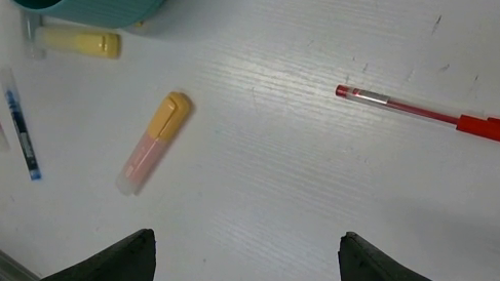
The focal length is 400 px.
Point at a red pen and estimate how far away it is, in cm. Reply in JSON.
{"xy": [493, 128], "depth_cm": 24.2}
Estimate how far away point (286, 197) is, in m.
0.324
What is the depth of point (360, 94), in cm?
27.9
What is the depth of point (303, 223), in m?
0.320
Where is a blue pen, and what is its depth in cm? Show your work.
Position in the image: (4, 73)
Opposite edges: (3, 68), (37, 179)
Span in the image = sqrt((37 - 3)**2 + (179 - 68)**2) = 116 px
Real span ~ 14.4 cm
Depth = focal length * real span / span in the image = 400 * 14.4 / 116 = 49.7 cm
